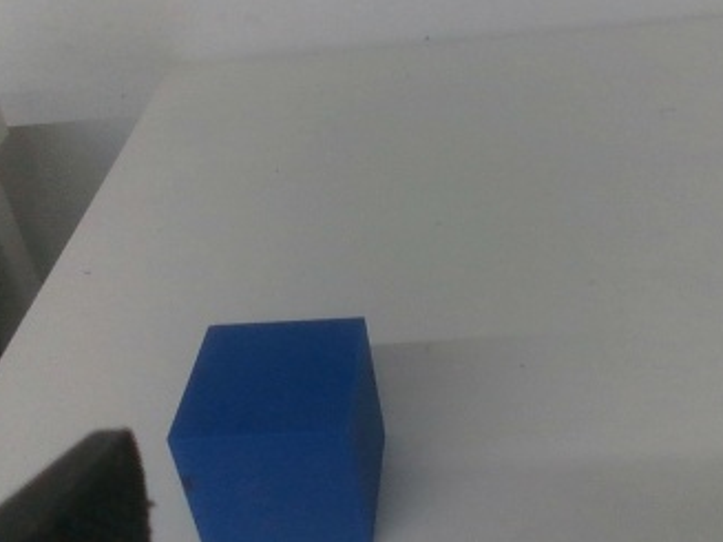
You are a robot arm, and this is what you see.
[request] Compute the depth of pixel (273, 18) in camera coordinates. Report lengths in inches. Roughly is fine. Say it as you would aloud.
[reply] Twenty-four inches.
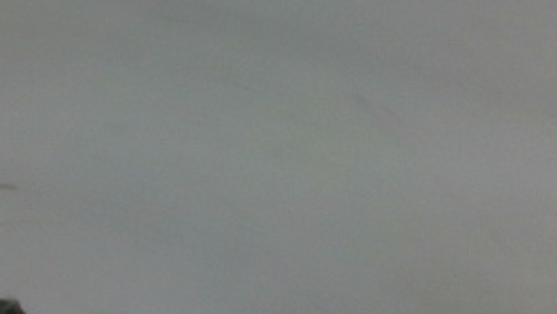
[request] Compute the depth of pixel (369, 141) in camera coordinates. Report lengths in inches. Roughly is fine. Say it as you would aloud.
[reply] Seventeen inches.
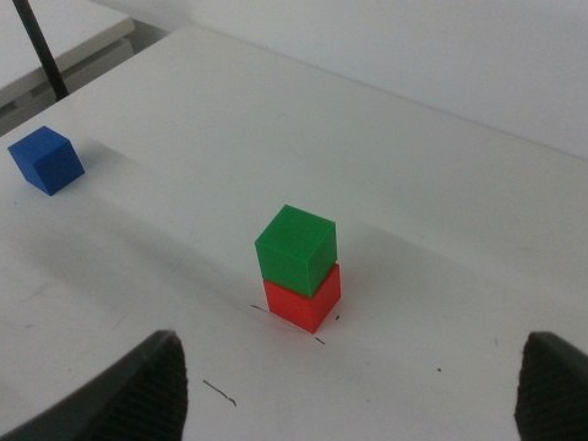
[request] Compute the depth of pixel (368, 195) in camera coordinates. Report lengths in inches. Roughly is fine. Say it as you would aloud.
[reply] Twenty-five inches.
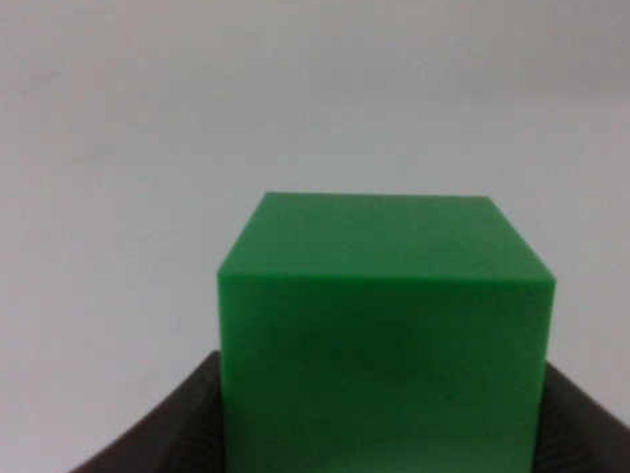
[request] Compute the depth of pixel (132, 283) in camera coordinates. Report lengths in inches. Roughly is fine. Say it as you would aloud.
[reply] Ten inches.
